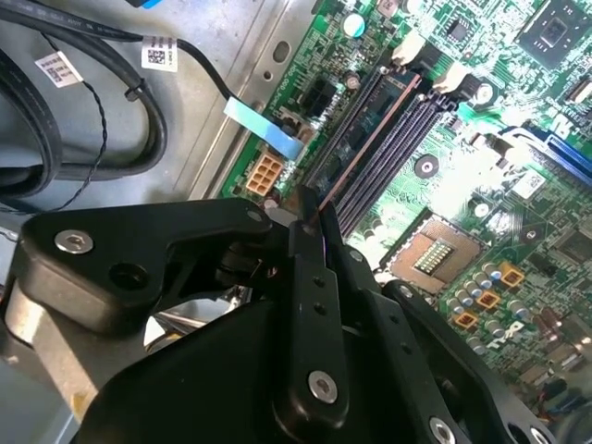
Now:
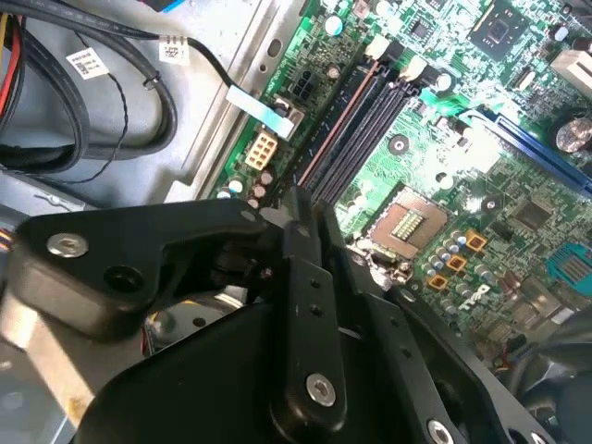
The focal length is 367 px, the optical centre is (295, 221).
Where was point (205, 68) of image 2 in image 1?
[199, 76]
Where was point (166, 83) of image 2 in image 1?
[153, 93]
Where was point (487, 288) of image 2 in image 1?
[521, 325]
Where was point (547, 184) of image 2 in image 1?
out of view
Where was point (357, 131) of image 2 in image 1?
[379, 151]
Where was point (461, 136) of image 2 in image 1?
[500, 157]
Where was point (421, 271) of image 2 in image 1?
[446, 307]
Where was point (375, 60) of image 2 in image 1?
[403, 67]
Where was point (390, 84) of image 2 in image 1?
[420, 96]
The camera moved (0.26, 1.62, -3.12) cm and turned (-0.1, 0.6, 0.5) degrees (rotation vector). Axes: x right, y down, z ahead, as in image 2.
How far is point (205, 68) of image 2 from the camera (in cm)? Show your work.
Same point in image 1: (199, 76)
Lens distortion: small
Corrected for the turn = (199, 76) rotated by (0.1, -0.6, -0.5) degrees = (194, 76)
Parallax in x = 194 − 205 = -11 px
Pixels from centre = 194 − 295 = -101 px
Depth = (focal length × move right − pixels from centre × move ahead) ÷ parallax = (367 × 0.26 − (-101) × (-3.12)) ÷ (-11) = (95.42 − 315.12) ÷ (-11) = -219.7 ÷ (-11) = 20.0 cm
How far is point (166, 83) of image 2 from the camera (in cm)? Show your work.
Same point in image 1: (153, 93)
Lens distortion: small
Corrected for the turn = (153, 93) rotated by (0.1, -0.6, -0.5) degrees = (147, 93)
Parallax in x = 147 − 166 = -19 px
Pixels from centre = 147 − 295 = -148 px
Depth = (focal length × move right − pixels from centre × move ahead) ÷ parallax = (367 × 0.26 − (-148) × (-3.12)) ÷ (-19) = (95.42 − 461.76) ÷ (-19) = -366.34 ÷ (-19) = 19.3 cm
